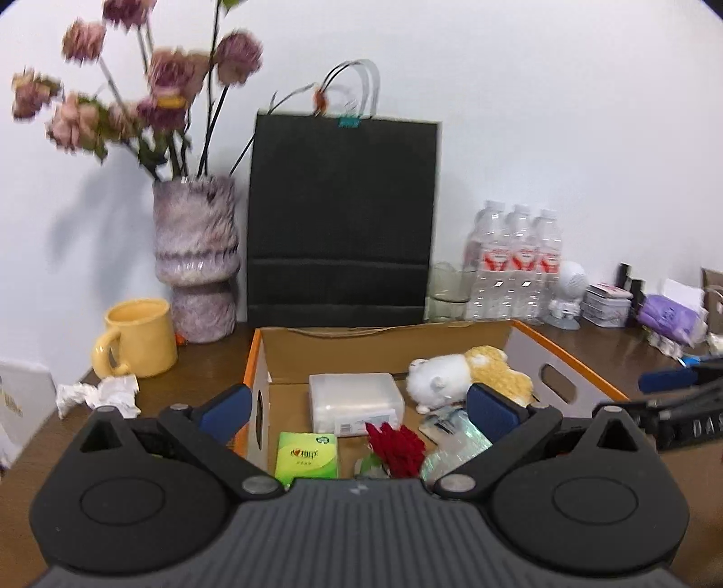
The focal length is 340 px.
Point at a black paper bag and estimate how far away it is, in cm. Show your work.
Position in the image: (343, 217)
Endpoints: (247, 217), (433, 229)
Size in pixels = √((433 - 247)² + (229 - 217)²) = 186 px
Real size ≈ 25.1 cm
Depth = focal length · real size / size in pixels = 340 · 25.1 / 186 = 45.9 cm
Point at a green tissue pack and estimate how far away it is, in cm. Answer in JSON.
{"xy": [307, 455], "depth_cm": 25.0}
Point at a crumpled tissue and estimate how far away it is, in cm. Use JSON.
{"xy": [97, 396], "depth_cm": 28.2}
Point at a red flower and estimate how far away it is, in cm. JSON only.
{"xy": [398, 445], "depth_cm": 23.1}
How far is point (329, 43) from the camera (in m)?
0.445
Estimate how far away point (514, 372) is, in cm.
32.4
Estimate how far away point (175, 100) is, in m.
0.276
